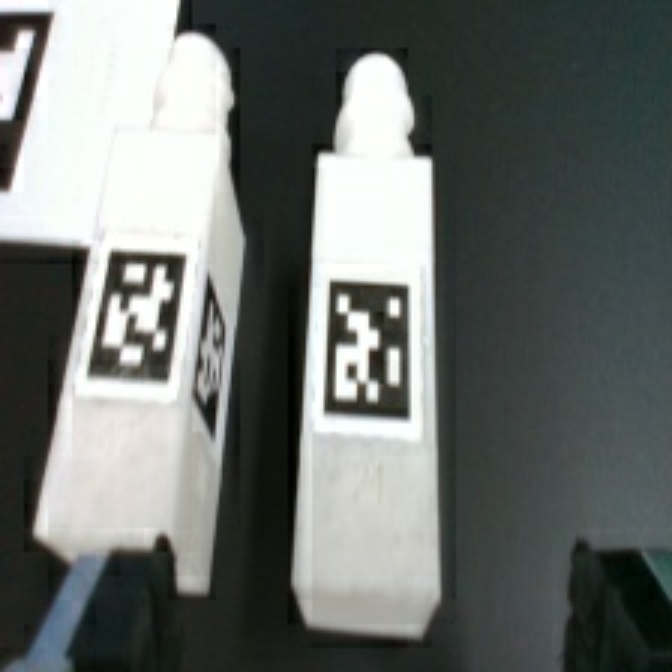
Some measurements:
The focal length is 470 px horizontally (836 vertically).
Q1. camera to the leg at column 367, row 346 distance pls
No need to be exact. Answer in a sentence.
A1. The leg at column 367, row 346 sits 11 cm from the camera.

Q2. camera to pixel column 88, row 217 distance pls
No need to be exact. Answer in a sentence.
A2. Pixel column 88, row 217 sits 16 cm from the camera.

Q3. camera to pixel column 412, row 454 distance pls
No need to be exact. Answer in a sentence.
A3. Pixel column 412, row 454 sits 10 cm from the camera.

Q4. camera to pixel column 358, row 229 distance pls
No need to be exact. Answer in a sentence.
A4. Pixel column 358, row 229 sits 12 cm from the camera.

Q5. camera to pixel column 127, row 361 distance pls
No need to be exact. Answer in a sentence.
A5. Pixel column 127, row 361 sits 11 cm from the camera.

